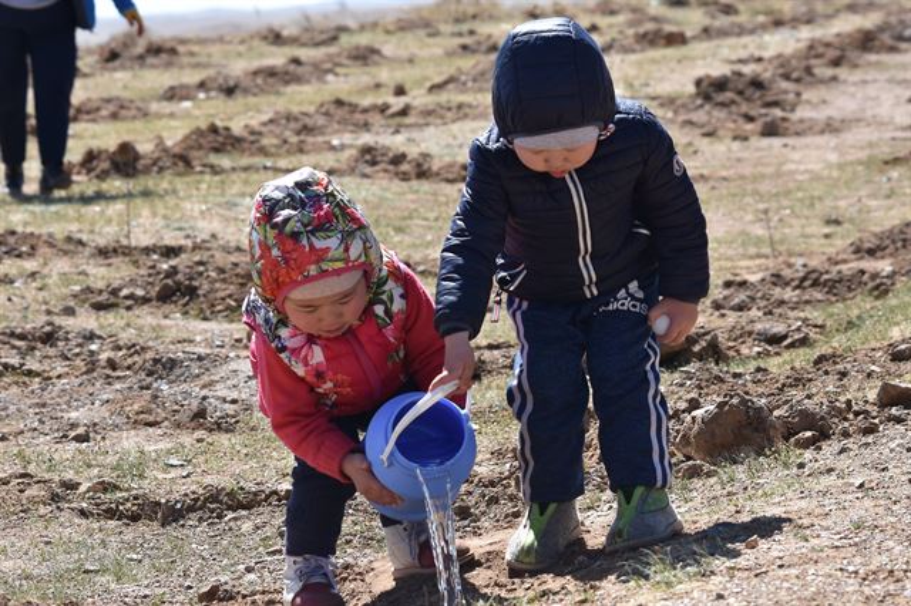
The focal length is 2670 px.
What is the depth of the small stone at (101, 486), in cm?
894.2
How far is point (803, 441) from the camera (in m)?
7.88
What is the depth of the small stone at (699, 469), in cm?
793.8
